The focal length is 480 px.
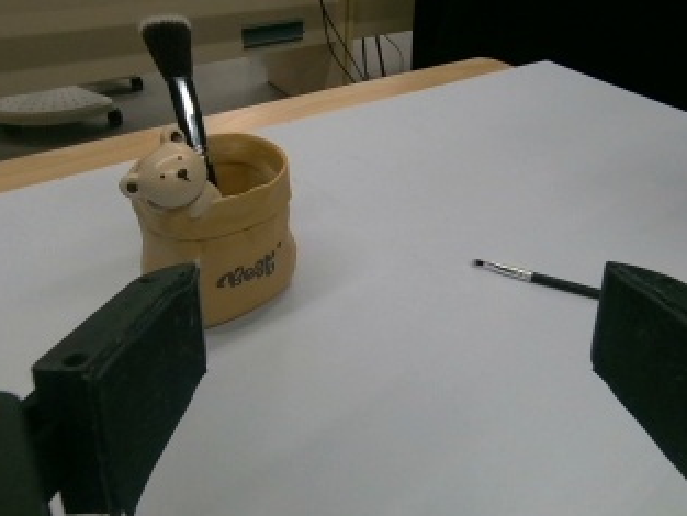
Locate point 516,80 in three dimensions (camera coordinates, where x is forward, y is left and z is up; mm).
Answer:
(577, -212, 217)

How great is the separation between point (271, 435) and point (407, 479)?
6.2cm

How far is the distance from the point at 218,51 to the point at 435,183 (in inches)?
50.53

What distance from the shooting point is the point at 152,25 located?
0.778 ft

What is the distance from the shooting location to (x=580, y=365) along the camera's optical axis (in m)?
0.248

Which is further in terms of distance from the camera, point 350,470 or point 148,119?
point 148,119

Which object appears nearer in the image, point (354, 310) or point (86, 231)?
point (354, 310)

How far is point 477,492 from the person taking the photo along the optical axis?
196mm

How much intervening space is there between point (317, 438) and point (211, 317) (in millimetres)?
86

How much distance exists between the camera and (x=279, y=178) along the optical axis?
0.769 feet

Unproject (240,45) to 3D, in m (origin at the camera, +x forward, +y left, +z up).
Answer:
(1.471, 0.318, 0.657)

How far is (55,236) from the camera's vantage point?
0.315 m

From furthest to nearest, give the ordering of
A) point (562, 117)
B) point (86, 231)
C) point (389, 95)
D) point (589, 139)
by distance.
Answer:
point (389, 95), point (562, 117), point (589, 139), point (86, 231)

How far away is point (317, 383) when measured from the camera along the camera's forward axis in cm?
23.5

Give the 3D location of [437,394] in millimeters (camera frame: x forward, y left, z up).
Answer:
(232, -46, -67)

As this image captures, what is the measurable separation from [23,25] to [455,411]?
4.519ft

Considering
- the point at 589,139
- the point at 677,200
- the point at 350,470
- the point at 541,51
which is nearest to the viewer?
the point at 350,470

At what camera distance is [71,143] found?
1.660 m

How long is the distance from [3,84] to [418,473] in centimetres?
141.5

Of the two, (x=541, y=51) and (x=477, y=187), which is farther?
(x=541, y=51)

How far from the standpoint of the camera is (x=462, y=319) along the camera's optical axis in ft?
0.887

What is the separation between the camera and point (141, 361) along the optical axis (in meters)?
0.073

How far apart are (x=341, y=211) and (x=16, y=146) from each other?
1.748 metres
